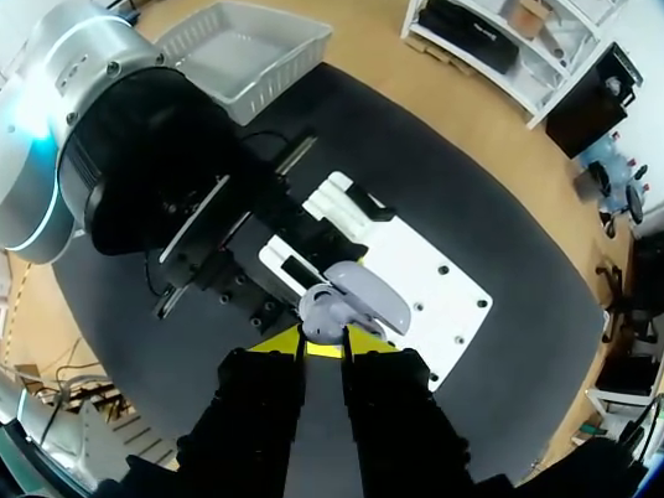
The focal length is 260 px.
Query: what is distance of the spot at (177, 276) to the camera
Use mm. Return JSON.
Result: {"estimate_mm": 113}
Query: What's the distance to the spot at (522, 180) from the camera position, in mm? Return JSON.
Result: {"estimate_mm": 1209}
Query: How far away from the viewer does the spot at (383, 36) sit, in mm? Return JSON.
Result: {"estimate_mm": 1391}
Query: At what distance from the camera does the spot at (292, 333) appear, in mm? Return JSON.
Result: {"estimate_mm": 114}
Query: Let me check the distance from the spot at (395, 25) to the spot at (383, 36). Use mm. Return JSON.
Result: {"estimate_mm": 249}
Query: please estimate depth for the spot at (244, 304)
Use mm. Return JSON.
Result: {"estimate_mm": 127}
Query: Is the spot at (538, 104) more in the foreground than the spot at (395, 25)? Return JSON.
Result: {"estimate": true}
